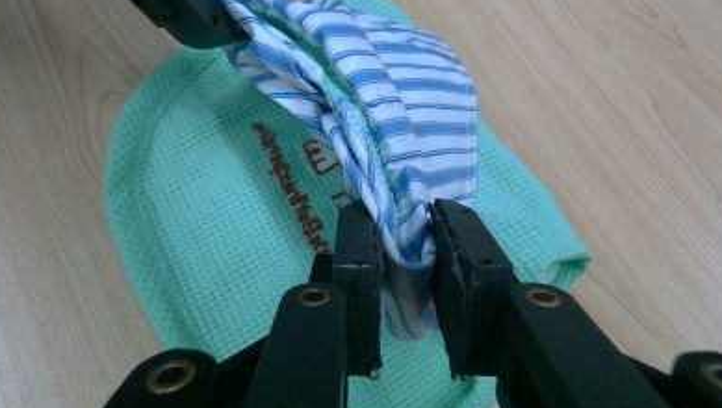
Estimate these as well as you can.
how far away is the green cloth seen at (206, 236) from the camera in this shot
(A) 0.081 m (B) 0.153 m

B

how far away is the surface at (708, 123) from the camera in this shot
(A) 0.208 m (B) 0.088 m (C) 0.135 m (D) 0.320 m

A

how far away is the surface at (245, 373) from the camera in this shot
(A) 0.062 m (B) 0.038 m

A

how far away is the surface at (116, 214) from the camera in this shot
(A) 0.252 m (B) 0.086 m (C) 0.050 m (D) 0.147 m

D

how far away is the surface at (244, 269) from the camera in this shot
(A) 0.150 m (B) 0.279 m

A

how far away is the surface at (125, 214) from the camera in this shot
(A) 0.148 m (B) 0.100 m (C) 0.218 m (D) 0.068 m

A

